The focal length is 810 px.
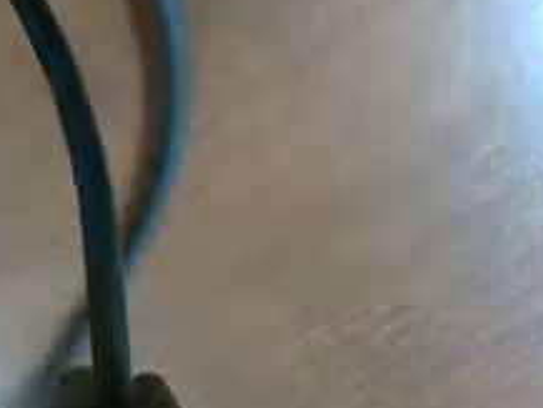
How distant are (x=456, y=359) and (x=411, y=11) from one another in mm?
75

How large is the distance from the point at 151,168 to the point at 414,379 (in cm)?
7.3

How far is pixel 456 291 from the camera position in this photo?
0.548 ft

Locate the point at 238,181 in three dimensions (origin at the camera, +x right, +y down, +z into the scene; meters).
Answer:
(-0.006, -0.004, 0.148)

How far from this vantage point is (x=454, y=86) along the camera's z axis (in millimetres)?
144

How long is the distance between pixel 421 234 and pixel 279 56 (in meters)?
0.045

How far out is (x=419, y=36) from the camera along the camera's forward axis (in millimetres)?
139

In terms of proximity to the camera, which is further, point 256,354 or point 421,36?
point 256,354

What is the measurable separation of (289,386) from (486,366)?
4.0 centimetres

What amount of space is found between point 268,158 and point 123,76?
0.099 ft

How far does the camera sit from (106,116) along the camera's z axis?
0.137m

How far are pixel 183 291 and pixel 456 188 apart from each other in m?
0.054

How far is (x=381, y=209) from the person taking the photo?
0.155m

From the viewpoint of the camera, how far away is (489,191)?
15.6cm

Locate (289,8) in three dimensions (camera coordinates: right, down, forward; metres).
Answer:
(0.003, -0.032, 0.133)

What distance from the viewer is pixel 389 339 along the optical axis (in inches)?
6.75

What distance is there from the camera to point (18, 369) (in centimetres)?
16.3

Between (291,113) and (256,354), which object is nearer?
(291,113)

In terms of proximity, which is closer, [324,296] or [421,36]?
[421,36]

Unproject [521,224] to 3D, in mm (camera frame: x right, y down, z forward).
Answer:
(45, 3, 161)

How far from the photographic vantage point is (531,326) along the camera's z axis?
0.174m
